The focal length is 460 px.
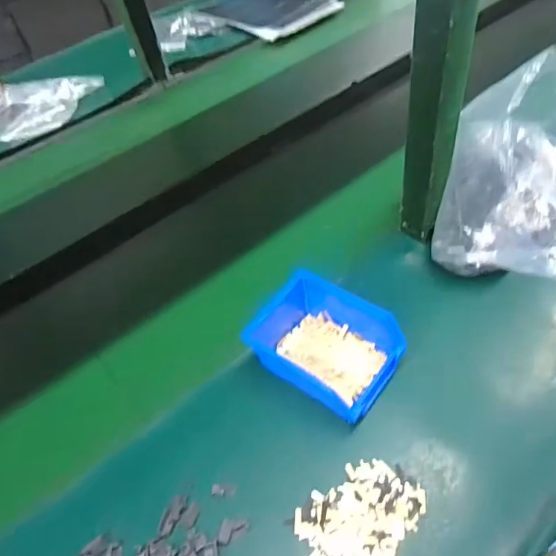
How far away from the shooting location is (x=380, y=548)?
386mm

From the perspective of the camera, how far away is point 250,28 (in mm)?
1117

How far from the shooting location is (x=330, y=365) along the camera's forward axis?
1.637 ft

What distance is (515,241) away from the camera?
53.1 centimetres

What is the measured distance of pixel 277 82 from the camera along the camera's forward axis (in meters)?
1.084

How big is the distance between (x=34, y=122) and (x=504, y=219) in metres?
0.857

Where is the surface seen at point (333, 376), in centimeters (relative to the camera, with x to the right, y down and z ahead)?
(6.1, 10.8, 49.1)

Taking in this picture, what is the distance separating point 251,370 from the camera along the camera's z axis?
0.503 m

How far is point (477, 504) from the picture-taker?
1.309 ft

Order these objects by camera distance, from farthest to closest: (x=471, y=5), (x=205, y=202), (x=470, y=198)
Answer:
(x=205, y=202)
(x=470, y=198)
(x=471, y=5)

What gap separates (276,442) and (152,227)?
1.502 feet

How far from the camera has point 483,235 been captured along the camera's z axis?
54.4cm

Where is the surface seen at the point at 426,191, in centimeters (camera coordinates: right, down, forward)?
(17.6, -10.1, 54.2)

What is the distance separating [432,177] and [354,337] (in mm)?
204

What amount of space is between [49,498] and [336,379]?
1.010 ft

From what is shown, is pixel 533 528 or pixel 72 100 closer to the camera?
pixel 533 528

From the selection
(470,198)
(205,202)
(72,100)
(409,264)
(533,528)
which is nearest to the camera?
(533,528)

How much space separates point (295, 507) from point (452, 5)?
466 mm

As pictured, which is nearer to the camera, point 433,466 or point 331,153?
point 433,466

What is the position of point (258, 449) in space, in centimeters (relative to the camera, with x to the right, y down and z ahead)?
(-1.9, 17.4, 45.7)

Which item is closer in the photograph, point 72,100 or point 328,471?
point 328,471

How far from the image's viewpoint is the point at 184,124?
1.006 m

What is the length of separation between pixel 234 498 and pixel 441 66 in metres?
0.451
